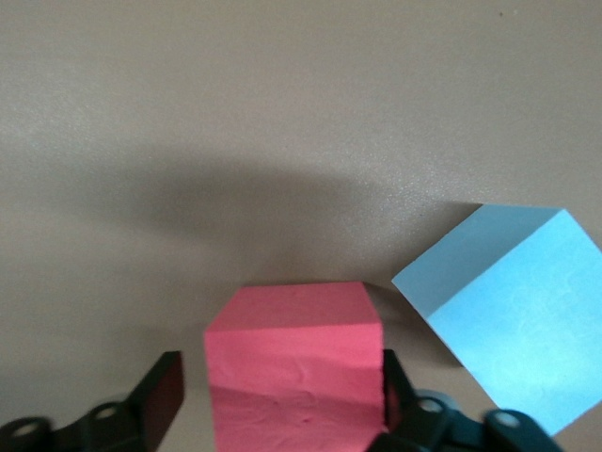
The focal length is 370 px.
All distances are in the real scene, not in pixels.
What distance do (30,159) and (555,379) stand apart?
24.3cm

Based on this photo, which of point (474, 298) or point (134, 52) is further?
point (134, 52)

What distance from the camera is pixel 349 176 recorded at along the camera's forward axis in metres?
0.17

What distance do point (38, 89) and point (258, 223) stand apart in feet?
0.41

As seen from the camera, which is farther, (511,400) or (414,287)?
(414,287)

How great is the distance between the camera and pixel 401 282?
6.52 inches

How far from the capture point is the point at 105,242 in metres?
0.18

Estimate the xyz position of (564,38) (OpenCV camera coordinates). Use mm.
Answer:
(120, -87, 166)

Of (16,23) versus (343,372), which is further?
(16,23)

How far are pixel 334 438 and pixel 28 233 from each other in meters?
0.17

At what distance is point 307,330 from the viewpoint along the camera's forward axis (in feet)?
0.41

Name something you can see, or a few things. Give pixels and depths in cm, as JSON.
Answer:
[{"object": "red cube", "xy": [295, 358], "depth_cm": 12.2}]

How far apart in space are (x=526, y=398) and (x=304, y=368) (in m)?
0.08

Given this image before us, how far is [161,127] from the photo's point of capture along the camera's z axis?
17.6cm

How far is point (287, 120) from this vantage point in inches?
6.83

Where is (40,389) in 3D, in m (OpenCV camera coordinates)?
(-0.138, 0.085, 0.190)

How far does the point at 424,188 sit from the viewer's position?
0.570 ft

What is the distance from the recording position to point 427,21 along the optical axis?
0.17 meters
